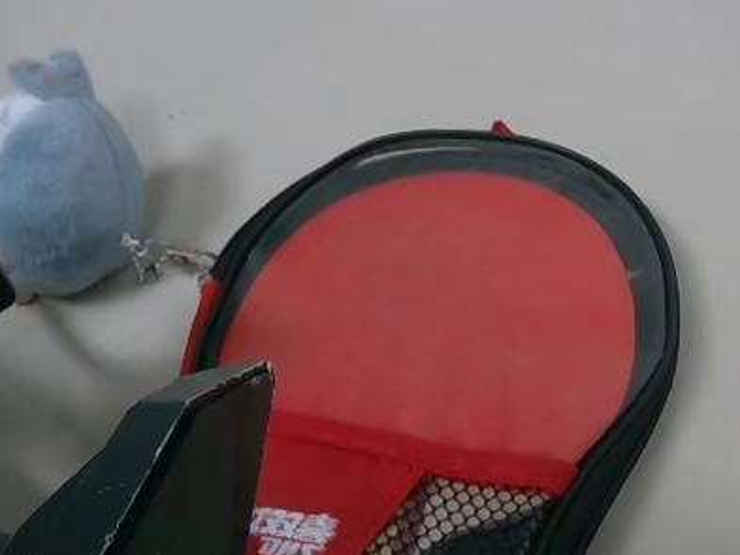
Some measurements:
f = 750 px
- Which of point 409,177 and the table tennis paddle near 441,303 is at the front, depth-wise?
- The table tennis paddle near 441,303, by the look of it.
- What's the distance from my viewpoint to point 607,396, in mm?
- 230 mm, roughly.
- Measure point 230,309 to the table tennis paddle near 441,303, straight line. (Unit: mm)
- Close to 79 mm.
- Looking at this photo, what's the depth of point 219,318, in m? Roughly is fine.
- About 0.28 m from the camera.
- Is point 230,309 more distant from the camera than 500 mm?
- no
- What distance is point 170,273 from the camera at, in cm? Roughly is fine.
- Roughly 32 cm from the viewpoint.
